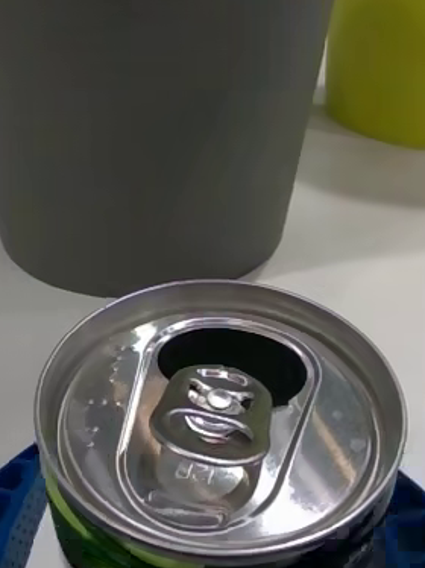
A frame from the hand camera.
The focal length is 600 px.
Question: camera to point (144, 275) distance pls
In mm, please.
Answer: Depth: 268 millimetres.

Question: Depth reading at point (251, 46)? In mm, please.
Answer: Estimated at 216 millimetres.

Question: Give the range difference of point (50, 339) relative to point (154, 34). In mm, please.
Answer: It's 50 millimetres deeper.

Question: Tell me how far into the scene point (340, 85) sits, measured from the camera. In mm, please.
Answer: Estimated at 441 millimetres.

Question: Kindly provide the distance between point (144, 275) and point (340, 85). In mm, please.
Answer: Roughly 256 millimetres in a straight line.

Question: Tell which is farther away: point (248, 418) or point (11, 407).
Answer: The more distant is point (11, 407).

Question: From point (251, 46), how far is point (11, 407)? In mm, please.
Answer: The distance is about 159 millimetres.

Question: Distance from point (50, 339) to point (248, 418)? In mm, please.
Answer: About 181 millimetres.

